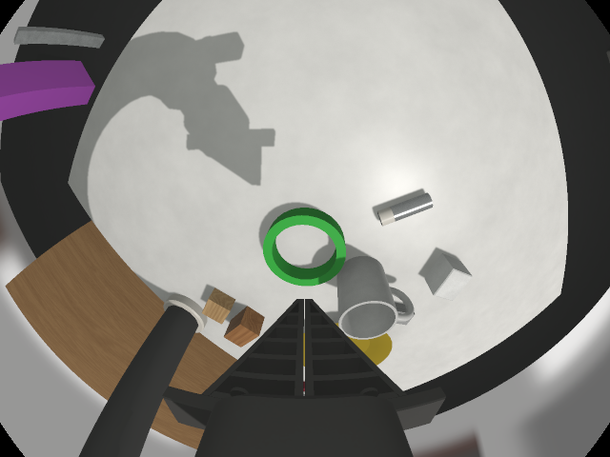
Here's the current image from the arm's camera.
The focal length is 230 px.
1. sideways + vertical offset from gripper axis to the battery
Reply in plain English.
Needs 112 millimeters to the right and 52 millimeters up to point at the battery.
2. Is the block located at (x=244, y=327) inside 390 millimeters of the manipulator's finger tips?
yes
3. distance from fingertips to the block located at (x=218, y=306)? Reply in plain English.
My estimate: 235 millimeters.
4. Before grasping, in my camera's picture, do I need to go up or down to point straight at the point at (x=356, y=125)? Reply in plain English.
Up, in the image.
